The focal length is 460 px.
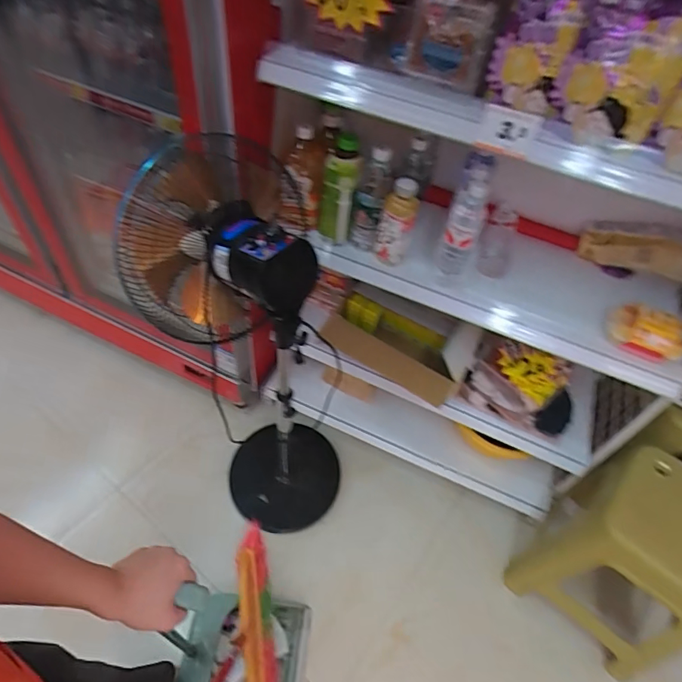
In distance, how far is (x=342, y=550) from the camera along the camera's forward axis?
47.52 inches

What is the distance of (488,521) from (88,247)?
1344mm

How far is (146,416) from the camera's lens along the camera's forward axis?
4.854 feet

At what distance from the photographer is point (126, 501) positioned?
51.25 inches

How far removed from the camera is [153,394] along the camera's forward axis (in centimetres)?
149.0

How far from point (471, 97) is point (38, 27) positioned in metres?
0.902

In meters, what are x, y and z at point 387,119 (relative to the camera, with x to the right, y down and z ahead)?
(0.071, -0.339, 0.706)

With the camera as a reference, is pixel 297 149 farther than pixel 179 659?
No

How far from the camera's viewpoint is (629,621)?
1112 mm

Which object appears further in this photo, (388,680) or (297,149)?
(388,680)

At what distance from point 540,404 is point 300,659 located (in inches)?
31.64

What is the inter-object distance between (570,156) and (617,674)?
1146 mm

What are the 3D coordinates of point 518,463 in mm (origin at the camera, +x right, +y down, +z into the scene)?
(470, 326, 1227)

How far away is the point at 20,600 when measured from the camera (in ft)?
1.307

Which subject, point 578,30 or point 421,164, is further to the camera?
point 421,164

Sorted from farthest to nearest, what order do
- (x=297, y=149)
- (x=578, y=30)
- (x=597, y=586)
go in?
(x=597, y=586), (x=297, y=149), (x=578, y=30)

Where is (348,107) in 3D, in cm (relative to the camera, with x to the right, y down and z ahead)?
(1.2, -38.1, 75.3)

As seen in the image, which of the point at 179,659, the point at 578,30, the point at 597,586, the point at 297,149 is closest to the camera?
the point at 578,30

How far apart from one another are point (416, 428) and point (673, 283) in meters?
0.674

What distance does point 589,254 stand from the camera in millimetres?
992

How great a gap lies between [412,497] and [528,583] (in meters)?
0.344

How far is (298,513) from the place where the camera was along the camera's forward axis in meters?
1.247

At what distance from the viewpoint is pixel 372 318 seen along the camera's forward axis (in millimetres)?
1163
